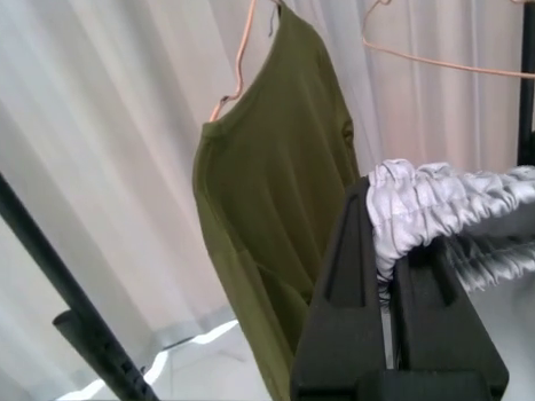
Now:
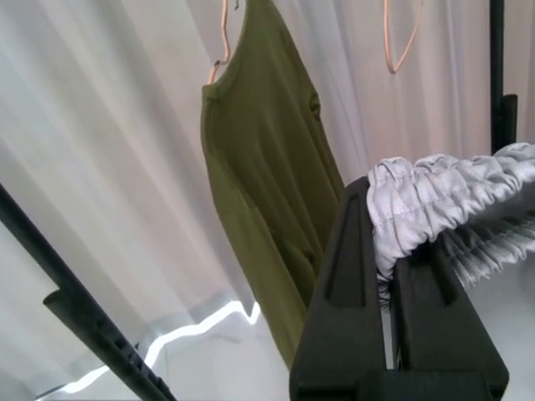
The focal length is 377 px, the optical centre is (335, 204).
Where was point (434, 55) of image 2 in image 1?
[458, 81]
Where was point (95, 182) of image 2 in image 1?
[114, 192]
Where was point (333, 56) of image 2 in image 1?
[357, 78]
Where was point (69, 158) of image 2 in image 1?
[90, 167]
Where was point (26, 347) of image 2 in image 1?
[34, 352]
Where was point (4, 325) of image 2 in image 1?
[14, 329]
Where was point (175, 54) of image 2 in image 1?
[201, 70]
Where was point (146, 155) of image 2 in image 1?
[165, 167]
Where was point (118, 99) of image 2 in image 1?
[142, 111]
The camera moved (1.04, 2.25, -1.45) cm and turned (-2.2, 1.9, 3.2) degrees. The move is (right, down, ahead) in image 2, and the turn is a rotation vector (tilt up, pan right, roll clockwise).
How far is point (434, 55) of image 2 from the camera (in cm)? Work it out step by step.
In image 1: (458, 81)
Lens distortion: small
Corrected for the turn = (458, 81) rotated by (2.2, -1.9, -3.2) degrees = (438, 60)
Parallax in y = 60 - 55 = 5 px, too small to triangulate
Estimated depth ≈ 132.2 cm
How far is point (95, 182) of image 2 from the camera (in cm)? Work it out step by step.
In image 1: (114, 192)
Lens distortion: small
Corrected for the turn = (114, 192) rotated by (2.2, -1.9, -3.2) degrees = (96, 190)
Parallax in y = 190 - 182 = 8 px, too small to triangulate
Estimated depth ≈ 102.9 cm
